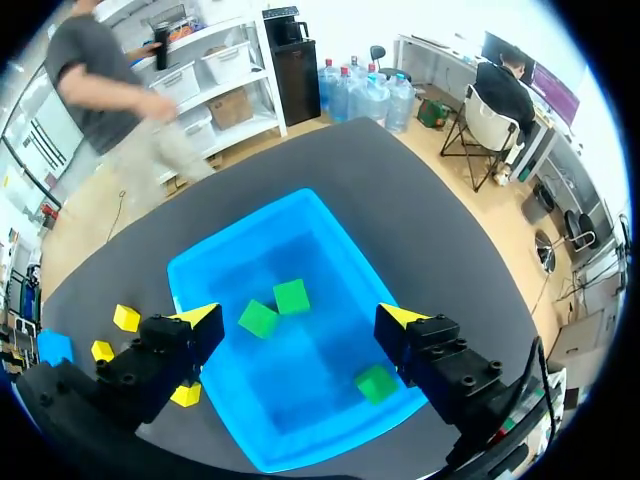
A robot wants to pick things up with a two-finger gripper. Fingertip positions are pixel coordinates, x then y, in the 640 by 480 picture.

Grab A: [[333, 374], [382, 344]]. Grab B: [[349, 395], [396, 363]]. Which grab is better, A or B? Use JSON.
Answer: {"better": "B", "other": "misses"}

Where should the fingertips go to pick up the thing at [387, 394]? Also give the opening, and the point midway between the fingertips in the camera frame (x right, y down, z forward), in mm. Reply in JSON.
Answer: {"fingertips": [[352, 396], [395, 365]], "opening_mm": 53, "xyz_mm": [66, 147, 165]}

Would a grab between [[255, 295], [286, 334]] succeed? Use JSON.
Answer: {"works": true}

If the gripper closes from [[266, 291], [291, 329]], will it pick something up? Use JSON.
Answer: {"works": true}

